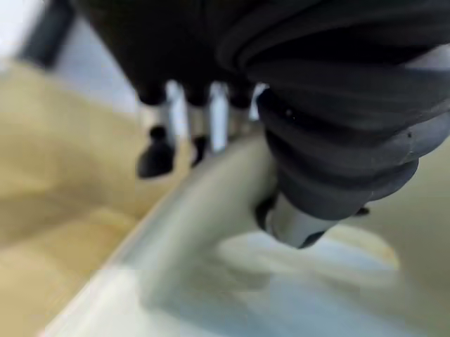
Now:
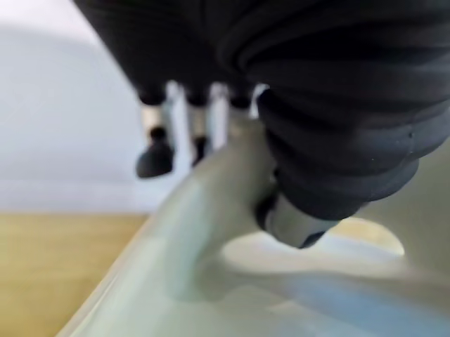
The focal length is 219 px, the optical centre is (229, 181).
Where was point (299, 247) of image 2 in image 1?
on the gripper
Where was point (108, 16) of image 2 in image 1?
on the gripper
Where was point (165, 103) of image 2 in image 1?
on the gripper
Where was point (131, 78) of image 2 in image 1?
on the gripper
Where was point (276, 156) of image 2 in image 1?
on the gripper
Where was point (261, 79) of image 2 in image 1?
on the gripper
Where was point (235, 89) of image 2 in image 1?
on the gripper
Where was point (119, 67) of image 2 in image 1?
on the gripper
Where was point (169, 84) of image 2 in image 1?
on the gripper
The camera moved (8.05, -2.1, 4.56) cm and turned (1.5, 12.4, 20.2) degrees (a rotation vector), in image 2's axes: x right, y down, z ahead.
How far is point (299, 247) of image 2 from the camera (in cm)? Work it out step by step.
Match in image 1: it moves with the camera, so can't triangulate
Depth ≈ 11.1 cm
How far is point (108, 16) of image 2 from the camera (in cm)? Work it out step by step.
Match in image 1: it moves with the camera, so can't triangulate
Depth ≈ 6.9 cm
